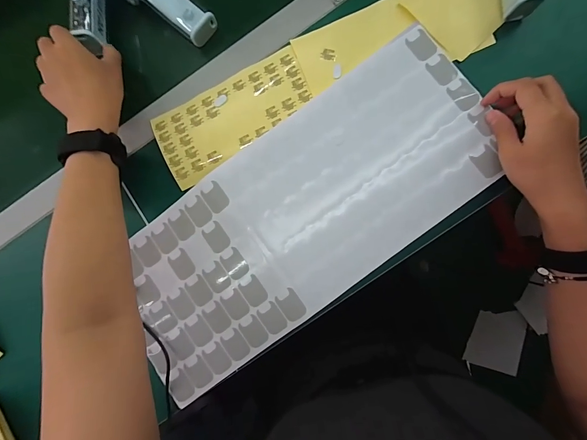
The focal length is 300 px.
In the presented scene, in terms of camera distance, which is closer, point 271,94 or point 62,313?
point 62,313

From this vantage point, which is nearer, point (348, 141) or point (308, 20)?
point (348, 141)

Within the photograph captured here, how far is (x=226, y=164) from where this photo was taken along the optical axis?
357 mm

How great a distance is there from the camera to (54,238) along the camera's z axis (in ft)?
0.903

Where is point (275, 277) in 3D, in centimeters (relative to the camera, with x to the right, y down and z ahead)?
(-1.9, 6.4, 33.8)

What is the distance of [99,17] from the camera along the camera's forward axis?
39.0 centimetres

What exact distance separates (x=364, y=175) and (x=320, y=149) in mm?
59

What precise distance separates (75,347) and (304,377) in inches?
12.13

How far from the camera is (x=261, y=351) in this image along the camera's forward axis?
343 millimetres

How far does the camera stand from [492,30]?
13.58 inches

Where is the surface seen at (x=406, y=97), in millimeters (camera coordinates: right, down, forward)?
(127, -137, 336)

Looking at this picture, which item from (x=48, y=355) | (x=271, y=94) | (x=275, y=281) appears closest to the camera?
(x=48, y=355)

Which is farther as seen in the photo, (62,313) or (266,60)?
(266,60)

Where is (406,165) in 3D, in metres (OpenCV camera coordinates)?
(0.127, -0.061, 0.336)

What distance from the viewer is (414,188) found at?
33.4 cm

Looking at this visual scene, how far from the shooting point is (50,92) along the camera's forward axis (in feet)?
1.162

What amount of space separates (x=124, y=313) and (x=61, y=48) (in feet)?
0.952

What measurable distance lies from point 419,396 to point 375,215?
0.176 metres

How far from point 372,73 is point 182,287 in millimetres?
330

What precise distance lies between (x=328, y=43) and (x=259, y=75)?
0.092 metres

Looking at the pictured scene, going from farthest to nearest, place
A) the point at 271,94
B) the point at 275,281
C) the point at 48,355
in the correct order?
the point at 271,94 > the point at 275,281 > the point at 48,355

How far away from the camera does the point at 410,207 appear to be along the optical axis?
333 millimetres

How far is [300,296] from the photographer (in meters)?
0.333
